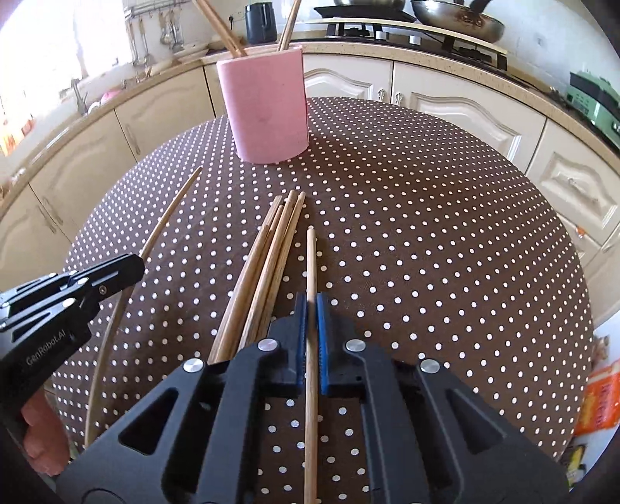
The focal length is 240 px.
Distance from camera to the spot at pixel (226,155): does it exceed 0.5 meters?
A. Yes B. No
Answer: B. No
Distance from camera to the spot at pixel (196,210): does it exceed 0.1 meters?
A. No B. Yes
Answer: B. Yes
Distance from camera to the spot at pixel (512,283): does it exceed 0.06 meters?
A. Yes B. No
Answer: A. Yes
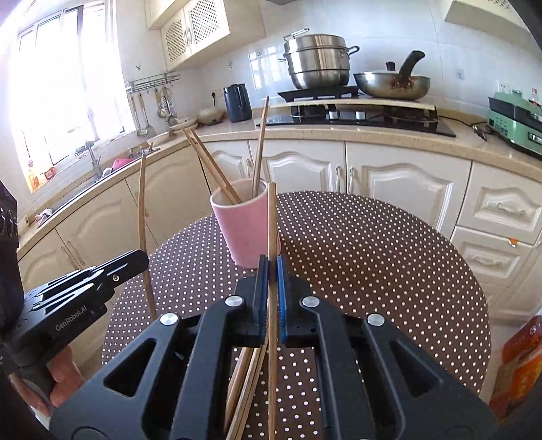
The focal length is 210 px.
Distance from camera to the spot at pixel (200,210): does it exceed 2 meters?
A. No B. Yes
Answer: A. No
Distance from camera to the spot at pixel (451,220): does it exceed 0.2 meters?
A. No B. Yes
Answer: B. Yes
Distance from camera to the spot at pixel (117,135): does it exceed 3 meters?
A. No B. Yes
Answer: A. No
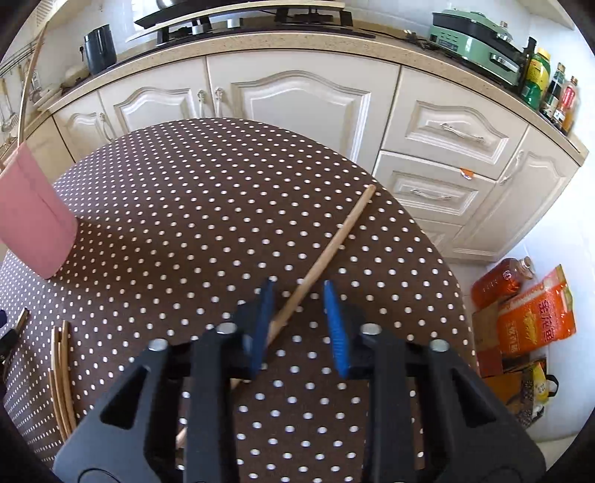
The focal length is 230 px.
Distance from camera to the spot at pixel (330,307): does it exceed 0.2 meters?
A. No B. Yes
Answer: A. No
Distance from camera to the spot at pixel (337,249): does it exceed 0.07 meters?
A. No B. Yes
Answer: B. Yes
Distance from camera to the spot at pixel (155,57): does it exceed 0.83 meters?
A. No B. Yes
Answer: A. No
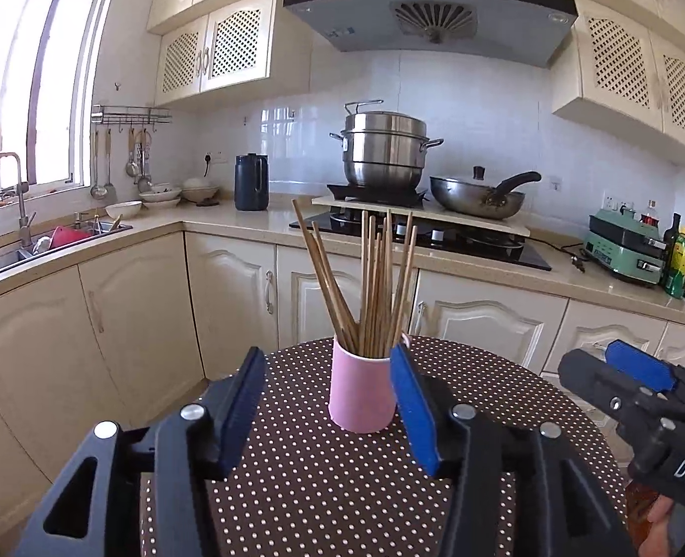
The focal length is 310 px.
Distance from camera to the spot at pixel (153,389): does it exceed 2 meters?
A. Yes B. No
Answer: B. No
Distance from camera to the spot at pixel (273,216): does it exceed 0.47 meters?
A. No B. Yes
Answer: B. Yes
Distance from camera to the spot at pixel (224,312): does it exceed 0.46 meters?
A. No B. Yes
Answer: B. Yes
